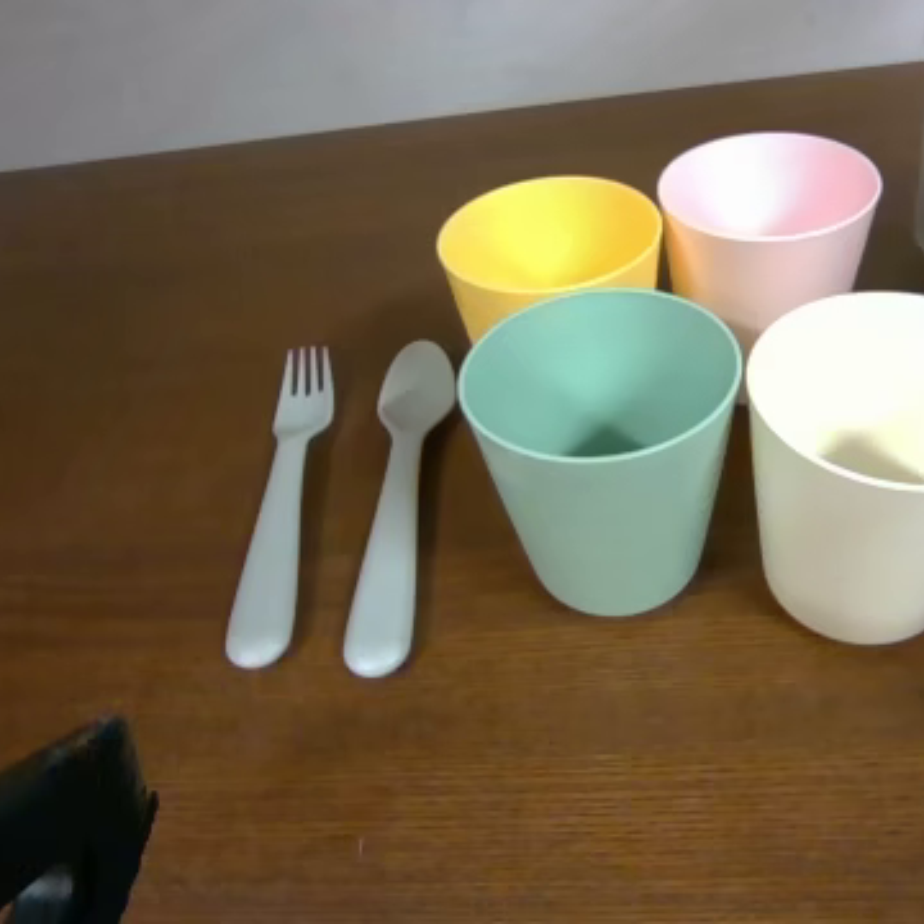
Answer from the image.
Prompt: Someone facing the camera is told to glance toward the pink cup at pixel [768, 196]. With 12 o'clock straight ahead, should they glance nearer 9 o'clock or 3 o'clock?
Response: 9 o'clock

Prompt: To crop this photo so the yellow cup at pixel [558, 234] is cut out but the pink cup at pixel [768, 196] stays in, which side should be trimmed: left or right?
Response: left

